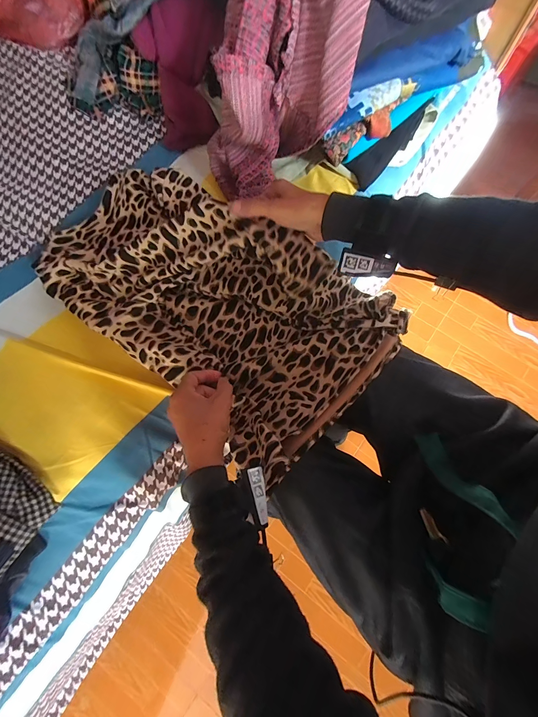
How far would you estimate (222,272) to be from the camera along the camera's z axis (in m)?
0.496

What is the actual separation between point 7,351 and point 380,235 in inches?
21.64

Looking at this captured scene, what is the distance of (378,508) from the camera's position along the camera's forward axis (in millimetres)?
430

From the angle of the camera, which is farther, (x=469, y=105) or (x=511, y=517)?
(x=469, y=105)

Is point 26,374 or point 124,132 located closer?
point 26,374

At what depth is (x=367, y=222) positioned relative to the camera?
0.372 meters

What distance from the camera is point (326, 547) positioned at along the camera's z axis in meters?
0.400

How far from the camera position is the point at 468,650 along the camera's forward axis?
0.315 metres

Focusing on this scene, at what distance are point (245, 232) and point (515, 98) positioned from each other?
4.950ft

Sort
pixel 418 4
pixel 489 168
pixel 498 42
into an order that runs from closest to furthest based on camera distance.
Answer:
pixel 418 4 < pixel 498 42 < pixel 489 168

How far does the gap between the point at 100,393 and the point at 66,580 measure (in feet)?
0.840

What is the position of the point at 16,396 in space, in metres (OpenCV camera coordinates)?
(-0.366, 0.055, 0.447)

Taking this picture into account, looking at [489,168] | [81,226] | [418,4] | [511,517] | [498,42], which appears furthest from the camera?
[489,168]

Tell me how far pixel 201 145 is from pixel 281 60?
9.21 inches

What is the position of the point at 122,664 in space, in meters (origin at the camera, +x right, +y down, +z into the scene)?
(-0.384, 0.798, 0.806)

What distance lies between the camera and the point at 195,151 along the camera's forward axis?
591 mm

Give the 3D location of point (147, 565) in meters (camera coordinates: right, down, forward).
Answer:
(-0.272, 0.463, 0.691)

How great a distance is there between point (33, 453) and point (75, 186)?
465mm

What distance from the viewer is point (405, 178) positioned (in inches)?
23.24

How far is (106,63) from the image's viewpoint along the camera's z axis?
0.590 m

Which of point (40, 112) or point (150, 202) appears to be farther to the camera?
point (40, 112)

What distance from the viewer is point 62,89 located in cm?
61.0

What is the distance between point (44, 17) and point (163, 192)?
518mm
